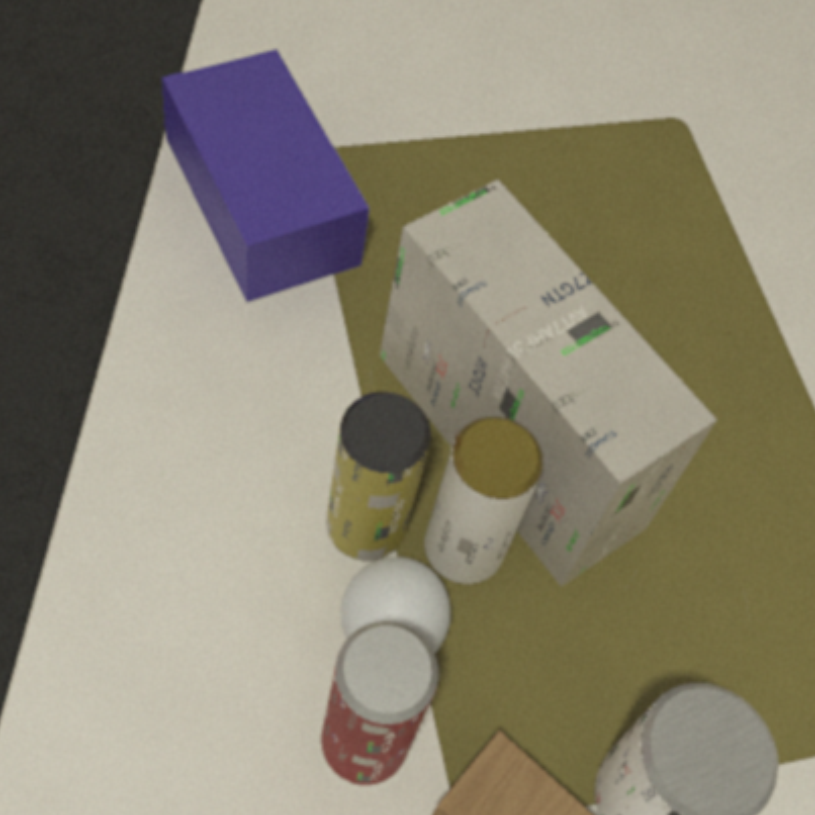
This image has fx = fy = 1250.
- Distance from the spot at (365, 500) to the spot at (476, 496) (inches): 2.8
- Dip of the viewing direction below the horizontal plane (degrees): 60
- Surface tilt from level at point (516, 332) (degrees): 0
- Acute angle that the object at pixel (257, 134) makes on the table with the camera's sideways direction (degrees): 64
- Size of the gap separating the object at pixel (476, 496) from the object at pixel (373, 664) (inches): 3.5
